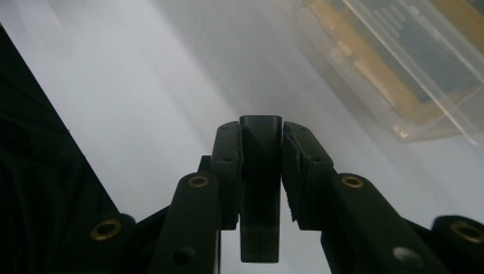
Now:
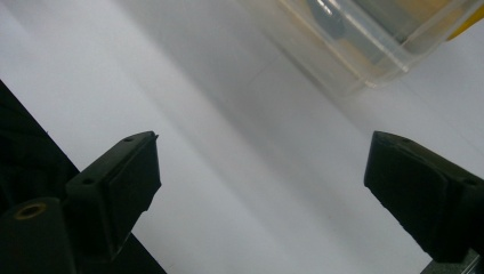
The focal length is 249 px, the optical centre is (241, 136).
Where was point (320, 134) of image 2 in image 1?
[353, 168]
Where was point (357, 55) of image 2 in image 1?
[404, 89]
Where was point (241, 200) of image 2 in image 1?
hidden
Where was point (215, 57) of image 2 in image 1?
[250, 73]
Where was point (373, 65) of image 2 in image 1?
[422, 102]
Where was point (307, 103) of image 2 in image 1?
[343, 133]
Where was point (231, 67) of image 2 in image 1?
[265, 86]
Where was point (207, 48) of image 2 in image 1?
[243, 63]
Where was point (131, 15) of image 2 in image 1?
[170, 21]
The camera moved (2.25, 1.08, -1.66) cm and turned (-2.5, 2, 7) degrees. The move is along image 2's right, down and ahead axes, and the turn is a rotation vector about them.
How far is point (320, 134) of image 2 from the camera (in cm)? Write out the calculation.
In image 1: (353, 168)
Lens distortion: small
With the camera's turn undone = (353, 168) rotated by (2.5, -2, -7) degrees = (345, 144)
Shift in x = 345 - 320 = 25 px
Pixels from centre = 345 - 241 = 104 px
Depth = (focal length * move right - pixels from centre * move ahead) / shift = (249 * 2.25 - 104 * (-1.66)) / 25 = (560.25 - (-172.64)) / 25 = 732.89 / 25 = 29.3 cm
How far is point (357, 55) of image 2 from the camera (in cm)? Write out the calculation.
In image 1: (404, 89)
Lens distortion: small
With the camera's turn undone = (404, 89) rotated by (2.5, -2, -7) degrees = (386, 60)
Shift in x = 386 - 357 = 29 px
Pixels from centre = 386 - 241 = 145 px
Depth = (focal length * move right - pixels from centre * move ahead) / shift = (249 * 2.25 - 145 * (-1.66)) / 29 = (560.25 - (-240.7)) / 29 = 800.95 / 29 = 27.6 cm
